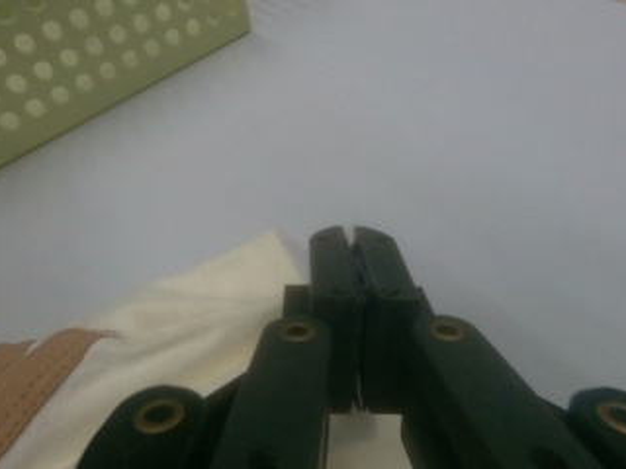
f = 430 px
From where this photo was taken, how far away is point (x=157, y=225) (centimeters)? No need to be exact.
20 centimeters
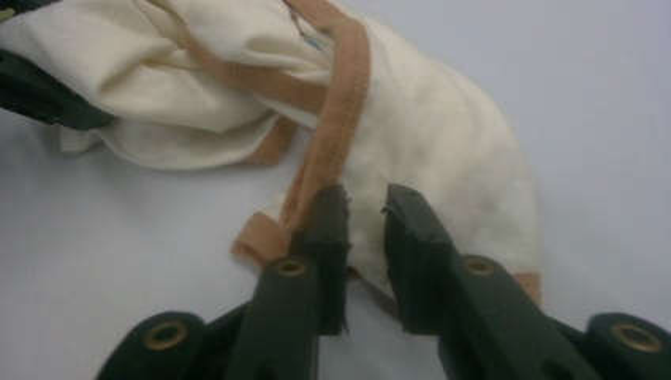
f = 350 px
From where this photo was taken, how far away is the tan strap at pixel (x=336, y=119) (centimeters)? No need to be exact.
10 centimeters
